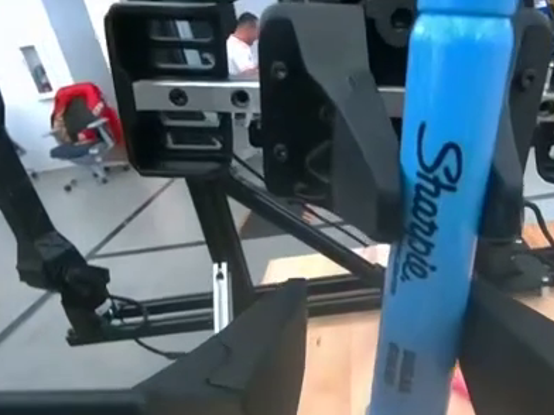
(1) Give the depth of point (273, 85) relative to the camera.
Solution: 13.6 cm
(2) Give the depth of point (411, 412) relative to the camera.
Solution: 9.7 cm
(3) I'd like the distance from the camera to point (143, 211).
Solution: 373.2 cm
